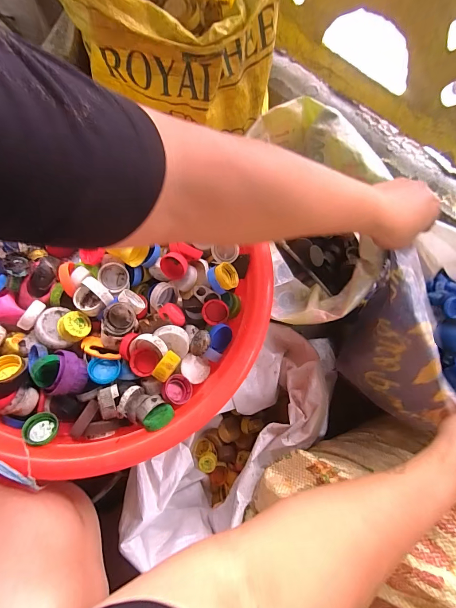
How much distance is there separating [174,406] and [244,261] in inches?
6.89

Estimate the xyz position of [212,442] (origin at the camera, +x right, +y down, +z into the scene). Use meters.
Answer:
(-0.027, 0.247, 0.569)

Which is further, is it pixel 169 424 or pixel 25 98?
pixel 169 424

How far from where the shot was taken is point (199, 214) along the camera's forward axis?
0.674ft

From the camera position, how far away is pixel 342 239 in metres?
0.587

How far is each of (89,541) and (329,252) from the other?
534mm

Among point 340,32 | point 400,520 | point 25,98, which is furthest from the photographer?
point 340,32

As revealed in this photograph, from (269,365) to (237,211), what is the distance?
0.337 m

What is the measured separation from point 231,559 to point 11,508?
0.630ft

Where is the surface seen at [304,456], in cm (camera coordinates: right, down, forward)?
(9.5, 19.1, 40.2)

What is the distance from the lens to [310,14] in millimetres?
532

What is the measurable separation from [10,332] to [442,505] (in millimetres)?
447

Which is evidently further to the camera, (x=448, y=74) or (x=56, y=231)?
(x=448, y=74)

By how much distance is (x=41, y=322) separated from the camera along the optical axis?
1.061 feet

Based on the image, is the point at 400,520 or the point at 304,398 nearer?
the point at 400,520

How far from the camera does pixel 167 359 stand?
1.031ft

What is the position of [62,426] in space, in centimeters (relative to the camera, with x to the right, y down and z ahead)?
(-17.1, 12.7, 32.7)

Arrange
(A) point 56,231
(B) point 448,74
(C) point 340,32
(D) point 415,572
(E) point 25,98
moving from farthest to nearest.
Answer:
(C) point 340,32, (B) point 448,74, (D) point 415,572, (A) point 56,231, (E) point 25,98

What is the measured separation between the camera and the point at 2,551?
0.241m

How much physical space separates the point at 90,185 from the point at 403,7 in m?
0.551

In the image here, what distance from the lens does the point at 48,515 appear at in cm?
27.6

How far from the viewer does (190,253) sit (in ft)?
1.169

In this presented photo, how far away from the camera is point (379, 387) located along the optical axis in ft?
1.374
